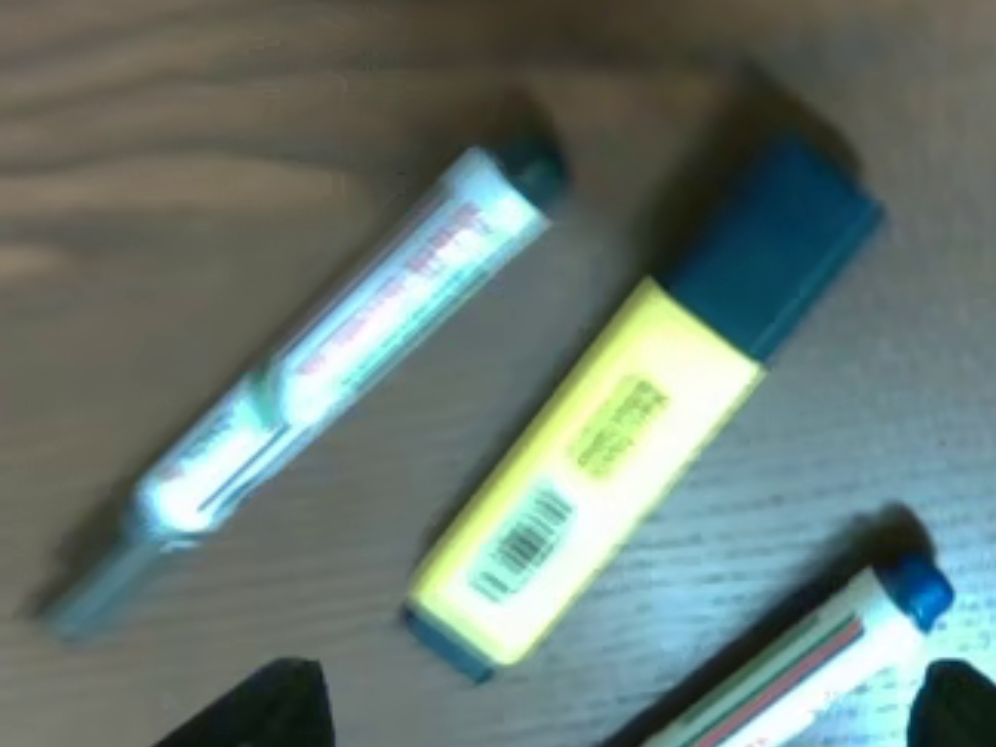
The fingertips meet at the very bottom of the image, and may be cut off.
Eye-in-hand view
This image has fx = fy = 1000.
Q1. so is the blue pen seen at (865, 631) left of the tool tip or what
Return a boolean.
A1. false

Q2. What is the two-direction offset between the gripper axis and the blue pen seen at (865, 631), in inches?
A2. right: 1.8; down: 1.9

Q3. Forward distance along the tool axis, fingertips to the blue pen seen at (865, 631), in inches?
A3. 2.7

